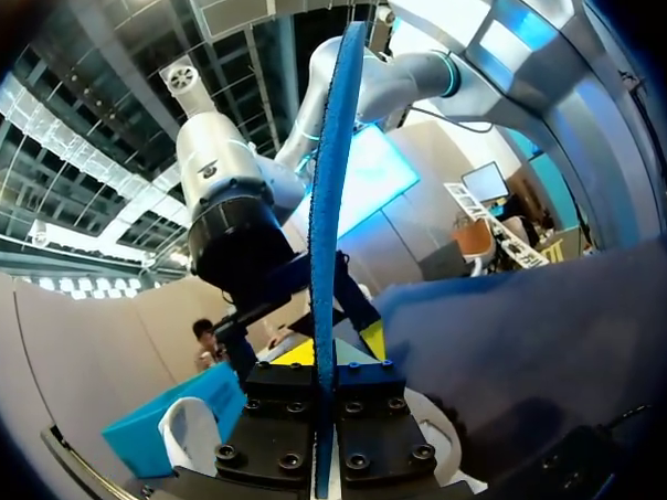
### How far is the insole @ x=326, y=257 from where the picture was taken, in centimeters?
7.2cm.

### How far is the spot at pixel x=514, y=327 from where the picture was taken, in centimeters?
21.3cm.

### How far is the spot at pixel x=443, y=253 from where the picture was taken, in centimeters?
139.6cm.

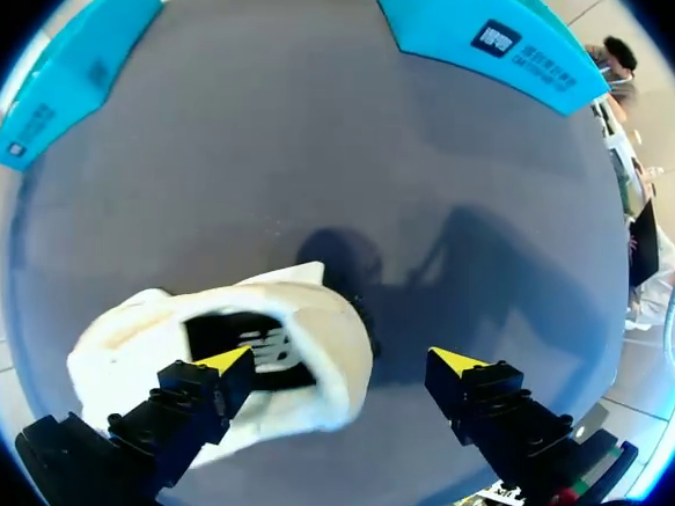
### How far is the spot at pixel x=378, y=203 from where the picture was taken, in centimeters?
19.8cm.

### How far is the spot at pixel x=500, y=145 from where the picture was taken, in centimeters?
22.0cm.

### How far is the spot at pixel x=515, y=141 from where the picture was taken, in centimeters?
22.4cm.

